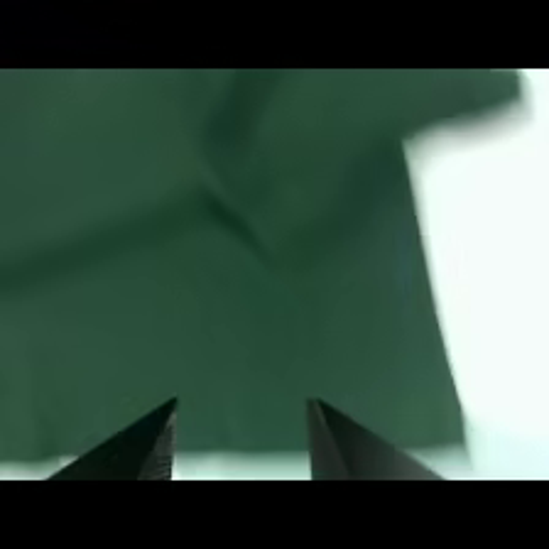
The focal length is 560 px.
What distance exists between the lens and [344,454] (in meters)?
0.153

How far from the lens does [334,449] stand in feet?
0.524

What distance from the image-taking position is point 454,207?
1.024 feet

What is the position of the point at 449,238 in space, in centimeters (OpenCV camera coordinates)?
(11.9, -3.8, 31.8)

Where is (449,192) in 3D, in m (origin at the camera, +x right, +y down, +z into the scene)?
(0.117, -0.063, 0.311)

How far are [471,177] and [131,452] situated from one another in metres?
0.246

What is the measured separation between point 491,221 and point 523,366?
0.087 metres

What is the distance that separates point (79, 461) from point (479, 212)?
25.7 centimetres

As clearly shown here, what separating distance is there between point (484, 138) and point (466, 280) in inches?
3.06

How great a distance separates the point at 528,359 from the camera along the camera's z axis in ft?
1.060

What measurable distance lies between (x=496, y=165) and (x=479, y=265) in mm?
55

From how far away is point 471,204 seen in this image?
1.013ft

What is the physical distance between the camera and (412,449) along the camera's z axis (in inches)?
14.45

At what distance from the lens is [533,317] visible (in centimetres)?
31.5

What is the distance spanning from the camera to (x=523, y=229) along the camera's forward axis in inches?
11.94

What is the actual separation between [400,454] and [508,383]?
0.721 feet

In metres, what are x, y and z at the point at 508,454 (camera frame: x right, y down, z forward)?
(0.166, 0.091, 0.347)

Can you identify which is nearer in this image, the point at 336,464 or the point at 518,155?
the point at 336,464

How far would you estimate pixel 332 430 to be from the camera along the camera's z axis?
16.5 cm

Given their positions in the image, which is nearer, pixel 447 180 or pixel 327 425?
pixel 327 425
